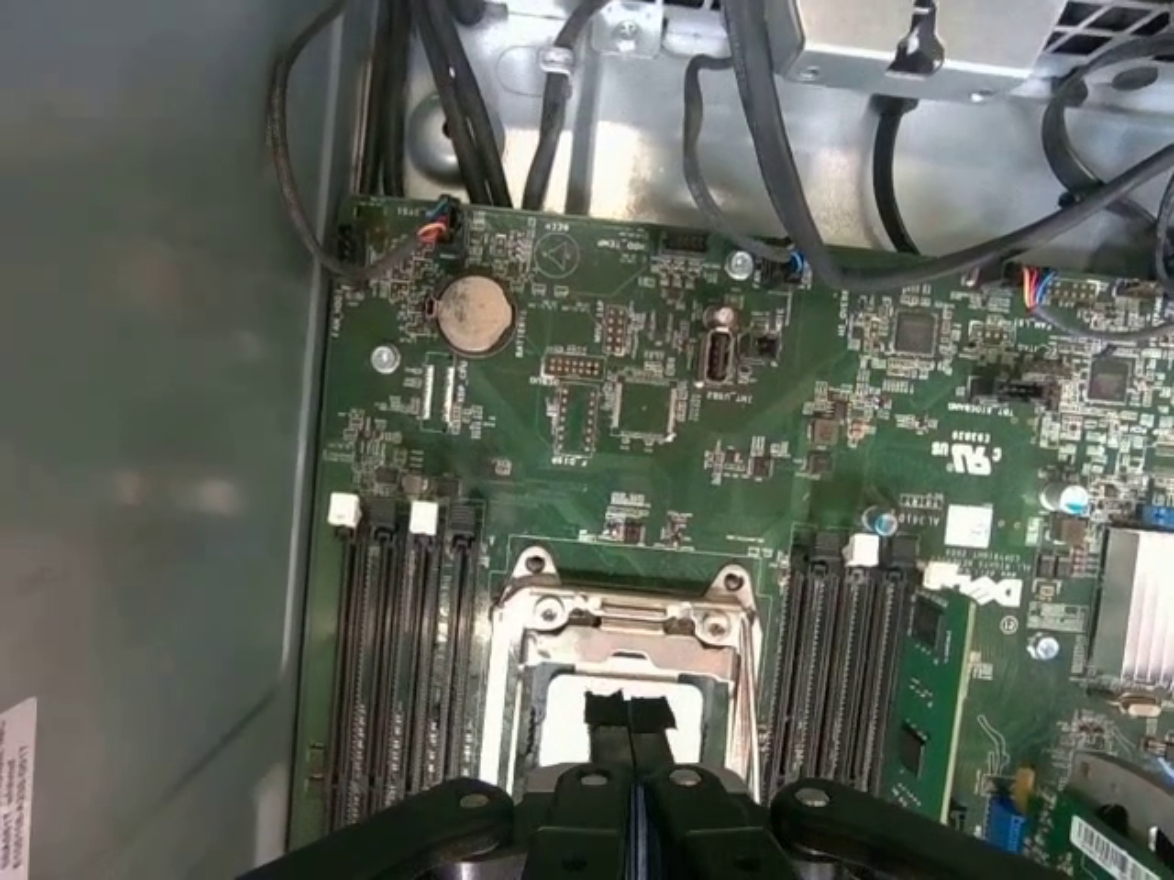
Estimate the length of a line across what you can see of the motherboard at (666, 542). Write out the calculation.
True size ≈ 23.4 cm
Endpoints: (315, 520), (1160, 573)
Size in the image = √((1160 − 315)² + (573 − 520)²) = 847 px
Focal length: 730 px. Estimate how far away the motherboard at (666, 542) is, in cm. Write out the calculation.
Depth = focal length × true size ÷ size in the image = 730 × 23.4 ÷ 847 = 20.2 cm
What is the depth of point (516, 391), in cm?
20.2
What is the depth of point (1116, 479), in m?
0.209
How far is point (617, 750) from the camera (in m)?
0.133
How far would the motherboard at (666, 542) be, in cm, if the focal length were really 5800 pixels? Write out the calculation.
Depth = focal length × true size ÷ size in the image = 5800 × 23.4 ÷ 847 = 160.2 cm
